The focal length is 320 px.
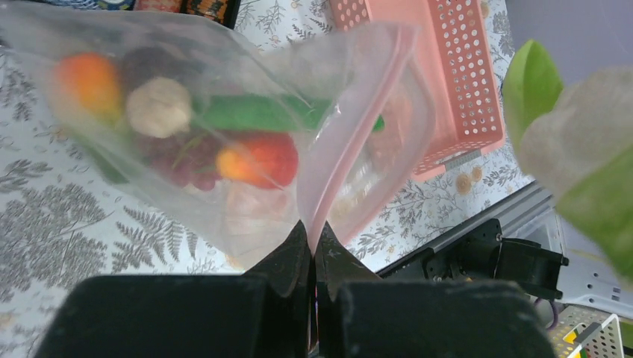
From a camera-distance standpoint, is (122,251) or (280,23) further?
(280,23)

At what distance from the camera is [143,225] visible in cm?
34.8

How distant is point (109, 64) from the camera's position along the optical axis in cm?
31.1

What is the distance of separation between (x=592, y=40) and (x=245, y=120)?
644mm

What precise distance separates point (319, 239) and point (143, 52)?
31.9cm

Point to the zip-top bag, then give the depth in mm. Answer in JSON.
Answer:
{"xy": [232, 216], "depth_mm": 363}

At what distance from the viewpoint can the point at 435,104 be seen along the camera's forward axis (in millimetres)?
539

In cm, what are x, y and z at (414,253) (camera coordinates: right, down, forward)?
(16.1, 11.8, 53.5)

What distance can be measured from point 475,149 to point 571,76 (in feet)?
1.06

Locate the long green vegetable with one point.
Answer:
(254,112)

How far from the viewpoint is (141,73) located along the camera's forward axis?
0.32 m

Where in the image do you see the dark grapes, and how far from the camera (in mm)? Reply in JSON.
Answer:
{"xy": [179, 160], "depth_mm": 332}

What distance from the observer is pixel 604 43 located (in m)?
0.56

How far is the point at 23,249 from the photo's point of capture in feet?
0.99

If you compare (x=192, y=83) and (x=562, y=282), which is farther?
(x=562, y=282)

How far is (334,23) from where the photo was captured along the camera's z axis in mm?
453

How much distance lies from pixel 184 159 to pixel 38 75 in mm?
156

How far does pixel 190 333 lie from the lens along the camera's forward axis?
3.0 centimetres

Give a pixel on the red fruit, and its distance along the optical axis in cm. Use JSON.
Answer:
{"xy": [265, 159], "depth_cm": 33.7}

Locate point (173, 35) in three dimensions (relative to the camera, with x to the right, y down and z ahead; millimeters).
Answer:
(-154, -156, 338)

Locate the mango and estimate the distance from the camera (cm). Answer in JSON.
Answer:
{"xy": [90, 78], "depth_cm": 30.3}
